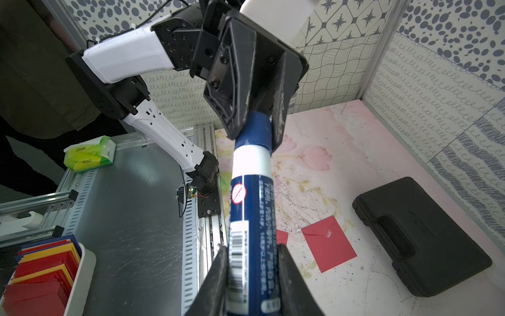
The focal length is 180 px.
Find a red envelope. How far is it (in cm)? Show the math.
Location: (330, 246)
Opposite edges: (311, 251), (344, 235)
Apparent size = √((344 - 311)² + (251 - 235)²) = 37 px
Real size ≈ 10.7 cm
Distance = focal length · real size / apparent size = 180 · 10.7 / 37 = 52.1 cm
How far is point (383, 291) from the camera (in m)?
0.427
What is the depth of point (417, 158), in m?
0.650
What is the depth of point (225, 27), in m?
0.133
